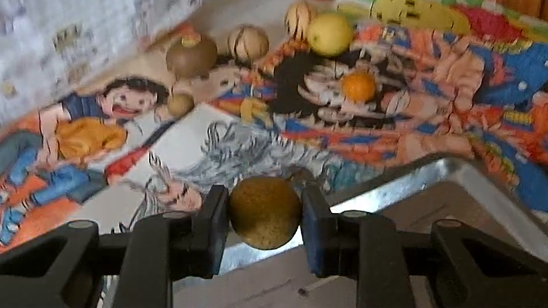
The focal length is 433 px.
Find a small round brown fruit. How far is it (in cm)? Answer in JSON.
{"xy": [264, 211], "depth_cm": 13.8}
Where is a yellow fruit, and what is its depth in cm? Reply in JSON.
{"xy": [329, 33], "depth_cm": 53.1}
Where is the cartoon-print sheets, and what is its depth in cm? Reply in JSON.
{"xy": [435, 107], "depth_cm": 44.4}
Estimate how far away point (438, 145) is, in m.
0.390
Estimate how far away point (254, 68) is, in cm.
52.4
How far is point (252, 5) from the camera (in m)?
0.684
